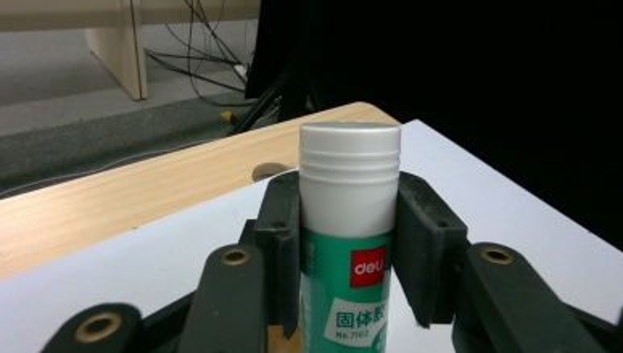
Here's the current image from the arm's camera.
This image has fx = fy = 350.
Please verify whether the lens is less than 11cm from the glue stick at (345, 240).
Yes.
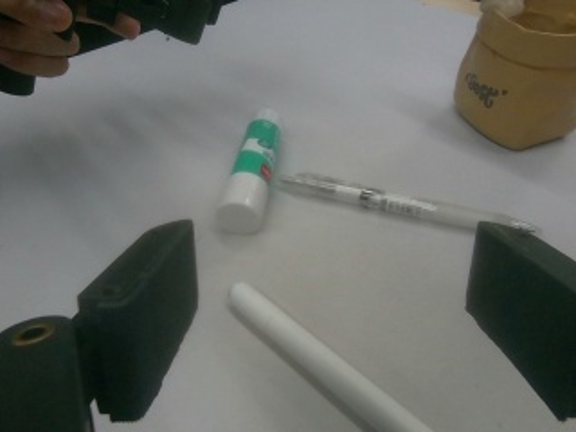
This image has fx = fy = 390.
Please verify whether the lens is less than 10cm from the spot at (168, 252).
Yes.
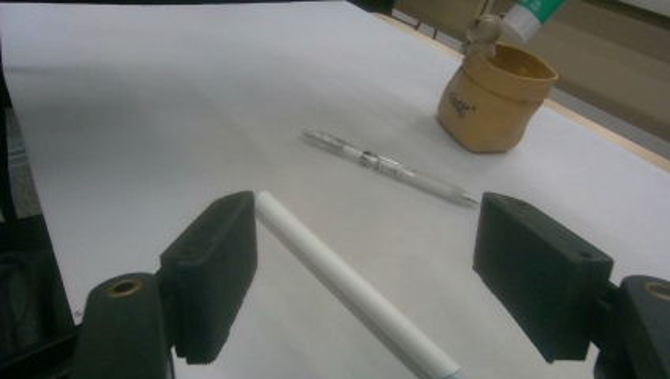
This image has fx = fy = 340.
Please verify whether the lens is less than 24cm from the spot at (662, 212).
No.
